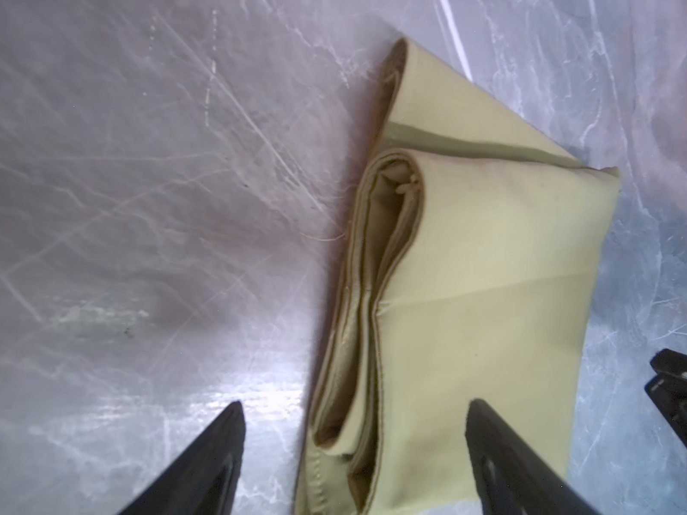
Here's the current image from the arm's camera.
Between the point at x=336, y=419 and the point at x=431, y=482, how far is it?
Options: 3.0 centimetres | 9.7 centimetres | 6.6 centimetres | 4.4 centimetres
6.6 centimetres
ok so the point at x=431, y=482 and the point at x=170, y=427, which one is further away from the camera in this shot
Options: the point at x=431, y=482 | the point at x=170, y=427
the point at x=431, y=482
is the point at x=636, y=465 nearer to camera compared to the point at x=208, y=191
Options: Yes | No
No
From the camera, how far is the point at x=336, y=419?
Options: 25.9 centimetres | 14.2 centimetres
14.2 centimetres
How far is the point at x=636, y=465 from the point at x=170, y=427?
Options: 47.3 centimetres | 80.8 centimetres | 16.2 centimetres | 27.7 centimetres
47.3 centimetres
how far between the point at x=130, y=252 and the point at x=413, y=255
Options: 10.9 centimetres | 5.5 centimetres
10.9 centimetres
